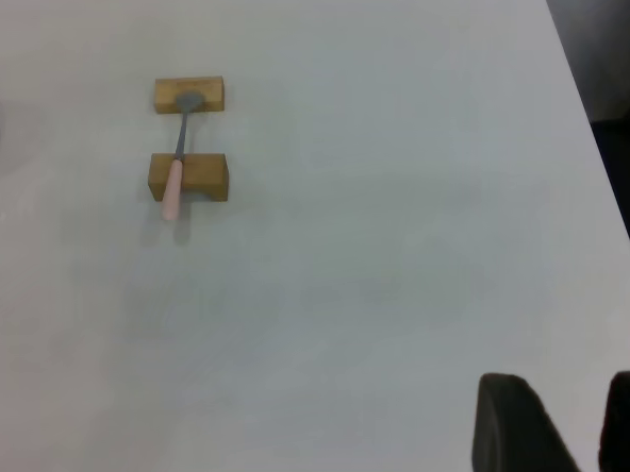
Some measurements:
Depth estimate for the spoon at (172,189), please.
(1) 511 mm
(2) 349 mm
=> 1
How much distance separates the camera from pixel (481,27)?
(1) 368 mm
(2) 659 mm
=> 2
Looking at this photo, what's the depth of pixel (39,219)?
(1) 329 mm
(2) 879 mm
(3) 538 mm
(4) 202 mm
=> 3
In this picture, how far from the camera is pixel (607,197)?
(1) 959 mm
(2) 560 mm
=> 2
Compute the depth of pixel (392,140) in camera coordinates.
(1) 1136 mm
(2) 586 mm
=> 2
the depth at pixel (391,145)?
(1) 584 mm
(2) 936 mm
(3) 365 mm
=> 1
